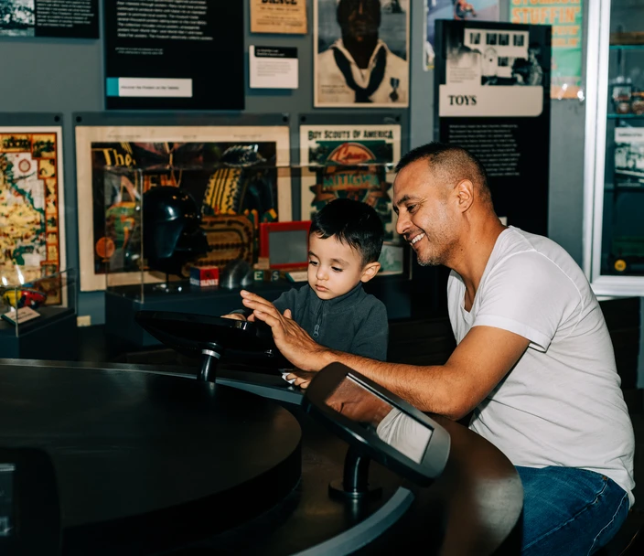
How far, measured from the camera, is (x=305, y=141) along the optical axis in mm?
4121

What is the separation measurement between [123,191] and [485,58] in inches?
69.2

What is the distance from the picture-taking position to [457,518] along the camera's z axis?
1227 mm

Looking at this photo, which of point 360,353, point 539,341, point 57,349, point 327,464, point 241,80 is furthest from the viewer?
point 241,80

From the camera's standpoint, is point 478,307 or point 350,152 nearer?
point 478,307

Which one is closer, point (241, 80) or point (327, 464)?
point (327, 464)

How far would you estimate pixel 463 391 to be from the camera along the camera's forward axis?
1710mm

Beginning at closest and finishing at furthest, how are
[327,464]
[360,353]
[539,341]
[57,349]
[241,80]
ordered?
[327,464], [539,341], [360,353], [57,349], [241,80]

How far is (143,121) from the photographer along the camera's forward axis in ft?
12.3

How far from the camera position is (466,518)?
1.23 m

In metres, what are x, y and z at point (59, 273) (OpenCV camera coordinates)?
(-0.91, -0.01, 3.17)

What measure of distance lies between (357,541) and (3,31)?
9.48ft

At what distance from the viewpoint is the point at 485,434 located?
1968mm

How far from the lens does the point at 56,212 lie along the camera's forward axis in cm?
363

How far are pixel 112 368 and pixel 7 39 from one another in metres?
2.05

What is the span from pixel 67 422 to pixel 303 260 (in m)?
2.24

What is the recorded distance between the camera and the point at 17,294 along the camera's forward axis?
296 cm

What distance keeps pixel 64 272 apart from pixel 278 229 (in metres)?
0.86

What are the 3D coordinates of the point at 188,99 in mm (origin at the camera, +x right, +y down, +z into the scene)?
(-560, -752, 3814)

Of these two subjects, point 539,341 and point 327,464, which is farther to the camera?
point 539,341

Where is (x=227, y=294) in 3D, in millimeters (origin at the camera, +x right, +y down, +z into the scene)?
(-357, 60, 3420)

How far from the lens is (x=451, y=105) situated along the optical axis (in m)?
4.05

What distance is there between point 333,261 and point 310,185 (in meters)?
1.52
